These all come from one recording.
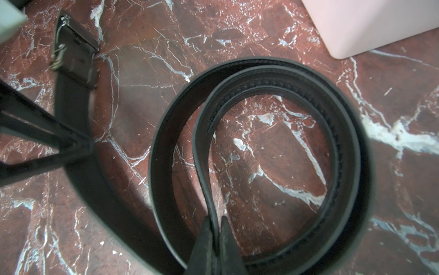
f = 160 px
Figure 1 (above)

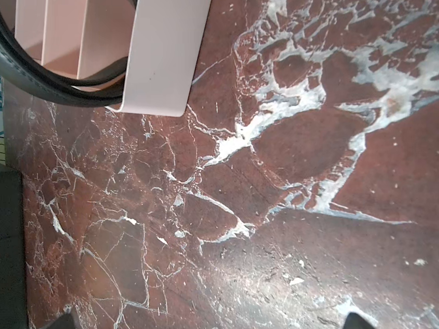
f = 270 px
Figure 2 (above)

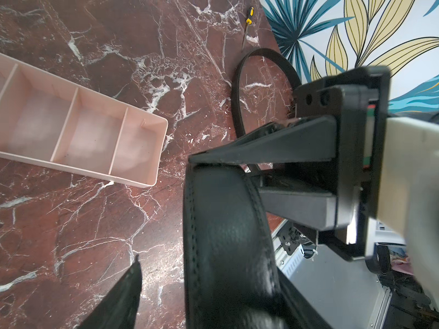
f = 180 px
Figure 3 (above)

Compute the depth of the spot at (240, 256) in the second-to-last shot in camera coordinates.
22.8 cm
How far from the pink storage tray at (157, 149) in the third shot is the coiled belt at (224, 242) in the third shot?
32.2 cm
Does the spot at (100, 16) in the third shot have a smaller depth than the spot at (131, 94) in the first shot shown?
nope
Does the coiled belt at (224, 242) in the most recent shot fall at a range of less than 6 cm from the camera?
nope
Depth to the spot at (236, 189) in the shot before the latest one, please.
22.6 cm
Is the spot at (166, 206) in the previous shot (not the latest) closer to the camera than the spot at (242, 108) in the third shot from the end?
nope
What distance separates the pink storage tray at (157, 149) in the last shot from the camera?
36.6 cm
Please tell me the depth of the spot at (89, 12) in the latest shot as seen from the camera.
34.1 cm
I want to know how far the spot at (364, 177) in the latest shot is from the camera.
10.6 cm
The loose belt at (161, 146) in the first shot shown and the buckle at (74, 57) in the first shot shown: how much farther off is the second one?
3.4 cm
